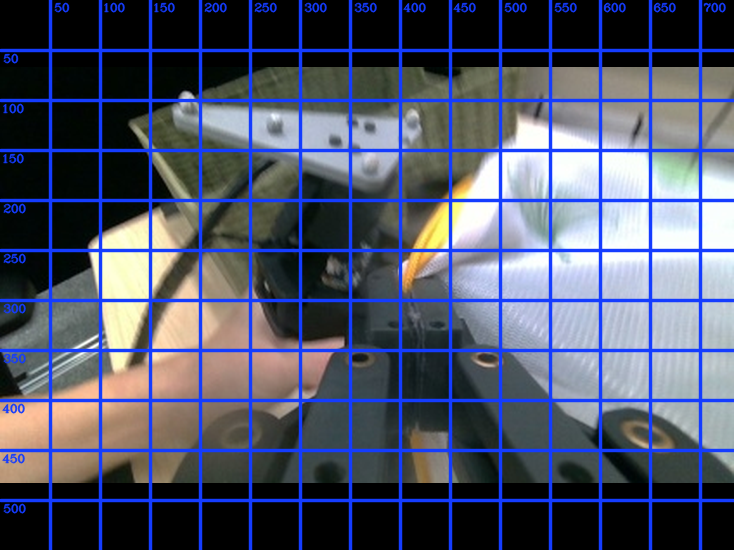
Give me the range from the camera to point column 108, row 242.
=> Roughly 48.9cm
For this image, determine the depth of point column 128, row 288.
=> Roughly 41.8cm
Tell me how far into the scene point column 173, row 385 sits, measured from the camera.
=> Roughly 20.2cm
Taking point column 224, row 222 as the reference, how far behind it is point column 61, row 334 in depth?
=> Roughly 100.7cm
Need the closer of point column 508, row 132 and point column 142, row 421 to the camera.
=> Point column 142, row 421
